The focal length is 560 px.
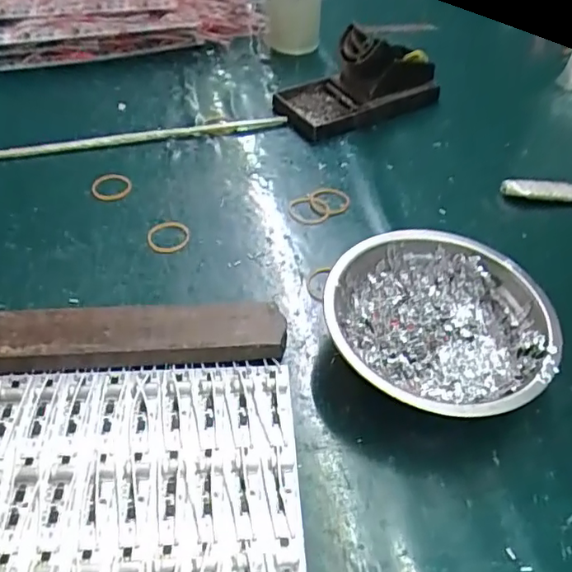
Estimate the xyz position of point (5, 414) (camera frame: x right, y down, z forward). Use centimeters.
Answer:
(-15.1, 6.9, 30.0)

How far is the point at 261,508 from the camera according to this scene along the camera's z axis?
270mm

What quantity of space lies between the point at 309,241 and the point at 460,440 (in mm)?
167

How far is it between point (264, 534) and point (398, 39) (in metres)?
0.375

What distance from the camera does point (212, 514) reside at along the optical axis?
26.8 cm

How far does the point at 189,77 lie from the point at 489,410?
1.387ft

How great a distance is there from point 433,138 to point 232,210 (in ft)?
0.593

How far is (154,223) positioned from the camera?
1.323ft

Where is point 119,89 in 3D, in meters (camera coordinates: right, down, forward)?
(-0.158, -0.187, 0.530)

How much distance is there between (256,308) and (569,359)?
0.629 feet

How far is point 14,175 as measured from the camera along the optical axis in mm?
436

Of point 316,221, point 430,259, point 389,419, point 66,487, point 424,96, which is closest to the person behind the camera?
point 66,487

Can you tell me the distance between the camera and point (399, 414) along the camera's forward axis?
11.94 inches

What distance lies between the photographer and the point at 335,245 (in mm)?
391

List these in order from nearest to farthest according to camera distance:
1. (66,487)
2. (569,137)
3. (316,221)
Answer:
(66,487) < (316,221) < (569,137)

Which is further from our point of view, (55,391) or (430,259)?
(430,259)

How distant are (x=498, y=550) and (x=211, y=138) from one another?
366mm

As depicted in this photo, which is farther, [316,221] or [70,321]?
[316,221]

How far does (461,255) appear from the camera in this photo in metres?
0.342

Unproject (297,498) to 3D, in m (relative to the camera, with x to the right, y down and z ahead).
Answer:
(0.006, 0.105, 0.274)

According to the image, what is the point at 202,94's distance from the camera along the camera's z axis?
51.7 cm

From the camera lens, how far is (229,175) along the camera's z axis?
43.9 centimetres

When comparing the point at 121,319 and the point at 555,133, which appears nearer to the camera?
the point at 121,319
